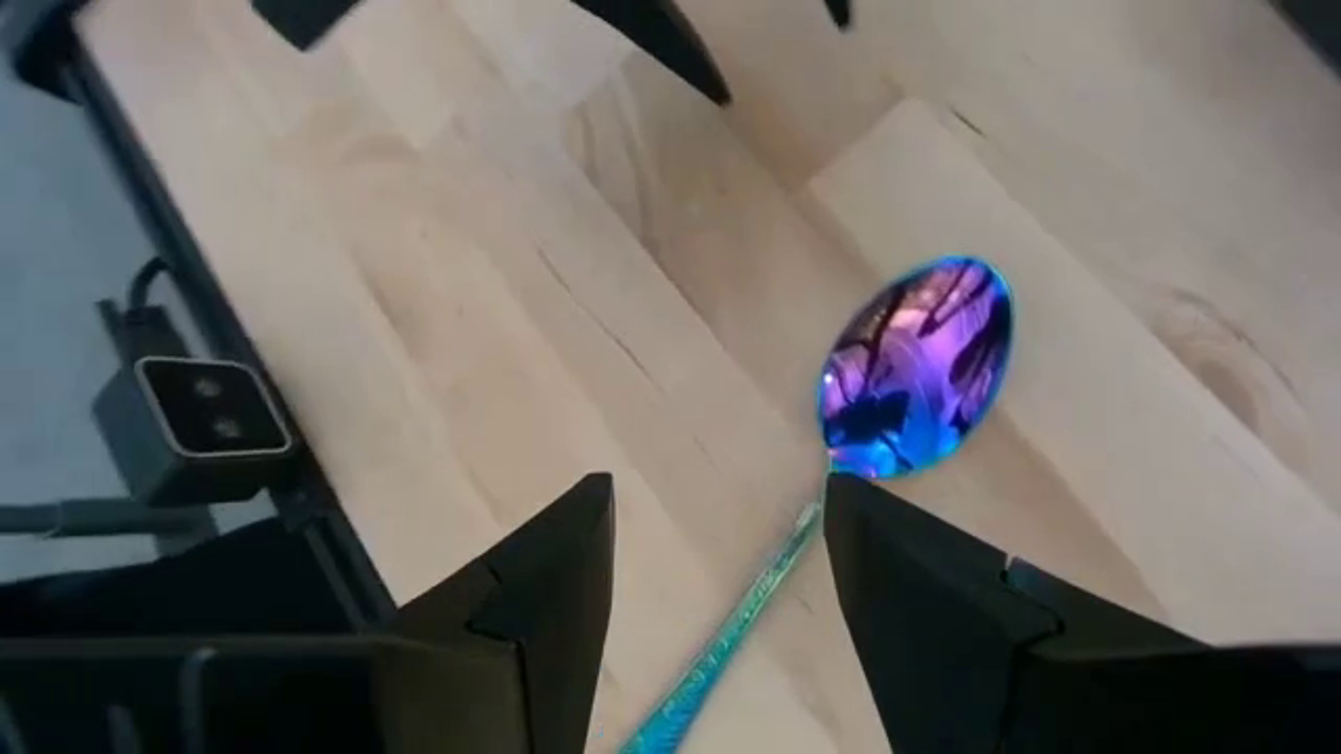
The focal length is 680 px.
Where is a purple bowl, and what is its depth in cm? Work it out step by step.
Position in the image: (920, 367)
Opposite edges: (847, 325), (983, 415)
Apparent size = √((983 - 847)² + (415 - 325)²) = 163 px
Actual size ≈ 4.2 cm
Depth = focal length · actual size / apparent size = 680 · 4.2 / 163 = 17.5 cm
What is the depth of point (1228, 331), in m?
0.174
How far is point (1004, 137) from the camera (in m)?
0.196
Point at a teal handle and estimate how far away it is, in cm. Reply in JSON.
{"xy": [738, 616], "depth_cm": 20.2}
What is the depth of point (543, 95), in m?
0.246
